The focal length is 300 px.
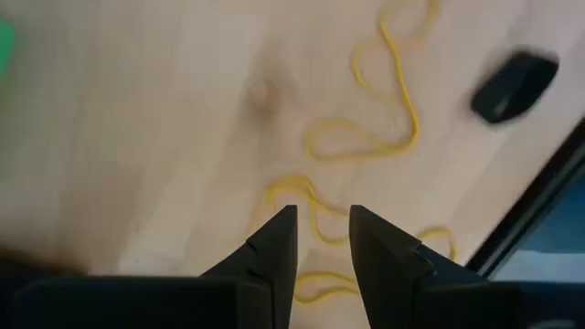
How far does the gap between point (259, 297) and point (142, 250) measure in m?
0.226

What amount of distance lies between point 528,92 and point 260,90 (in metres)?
0.170

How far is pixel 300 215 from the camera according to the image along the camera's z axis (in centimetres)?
23.0

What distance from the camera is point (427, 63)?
193 millimetres

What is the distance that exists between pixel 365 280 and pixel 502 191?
20.8 cm

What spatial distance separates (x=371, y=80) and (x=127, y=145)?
0.170 metres

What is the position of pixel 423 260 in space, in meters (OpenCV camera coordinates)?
(0.029, 0.021, 0.066)

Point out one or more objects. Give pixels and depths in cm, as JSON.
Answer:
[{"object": "dark clip", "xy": [514, 84], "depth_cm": 18.6}]

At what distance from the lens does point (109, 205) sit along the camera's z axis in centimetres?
21.6

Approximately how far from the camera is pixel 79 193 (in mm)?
211

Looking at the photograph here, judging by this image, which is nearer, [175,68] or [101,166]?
[175,68]

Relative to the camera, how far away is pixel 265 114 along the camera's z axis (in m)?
0.199

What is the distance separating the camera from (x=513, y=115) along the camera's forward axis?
0.621ft

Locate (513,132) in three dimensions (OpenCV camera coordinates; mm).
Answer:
(161, -26, 216)

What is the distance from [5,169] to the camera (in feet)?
0.658

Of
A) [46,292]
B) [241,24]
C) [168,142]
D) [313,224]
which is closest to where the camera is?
[46,292]

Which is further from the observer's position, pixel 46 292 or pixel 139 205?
pixel 139 205

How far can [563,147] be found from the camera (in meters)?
0.226
